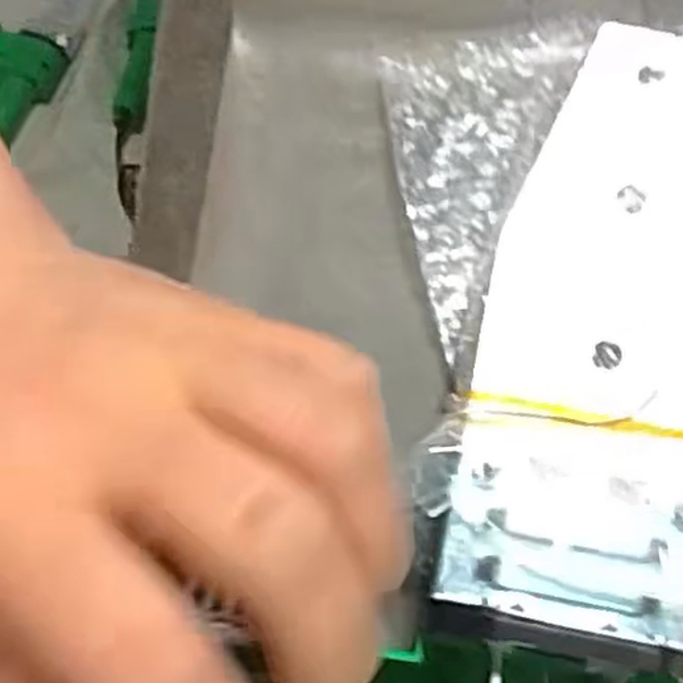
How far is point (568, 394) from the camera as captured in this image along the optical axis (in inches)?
7.96

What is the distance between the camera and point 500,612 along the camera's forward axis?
7.51 inches

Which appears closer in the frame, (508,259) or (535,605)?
(535,605)

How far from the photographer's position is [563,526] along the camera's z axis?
193mm

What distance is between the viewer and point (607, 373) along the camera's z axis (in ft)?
0.667

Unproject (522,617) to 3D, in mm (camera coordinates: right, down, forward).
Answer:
(39, 60, 190)

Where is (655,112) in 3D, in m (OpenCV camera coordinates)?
(0.079, -0.057, 0.227)

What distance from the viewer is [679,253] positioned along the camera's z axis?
0.706 feet

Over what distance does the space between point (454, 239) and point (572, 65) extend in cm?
5.4

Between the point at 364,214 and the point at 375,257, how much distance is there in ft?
0.040

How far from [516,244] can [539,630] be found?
0.090 meters

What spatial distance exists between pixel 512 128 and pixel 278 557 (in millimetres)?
145

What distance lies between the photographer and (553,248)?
217mm

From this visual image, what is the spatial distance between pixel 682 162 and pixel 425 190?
0.211 ft

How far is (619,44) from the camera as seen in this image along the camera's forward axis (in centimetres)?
23.3

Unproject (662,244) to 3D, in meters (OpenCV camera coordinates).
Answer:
(0.078, -0.024, 0.216)

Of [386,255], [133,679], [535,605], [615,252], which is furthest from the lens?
[386,255]

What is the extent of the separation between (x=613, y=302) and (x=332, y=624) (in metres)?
0.112

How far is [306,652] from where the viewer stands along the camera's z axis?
136mm

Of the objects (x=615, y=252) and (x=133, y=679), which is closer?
(x=133, y=679)

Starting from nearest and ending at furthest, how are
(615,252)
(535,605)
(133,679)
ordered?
(133,679) < (535,605) < (615,252)

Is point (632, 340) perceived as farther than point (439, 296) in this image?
No

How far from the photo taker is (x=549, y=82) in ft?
0.773
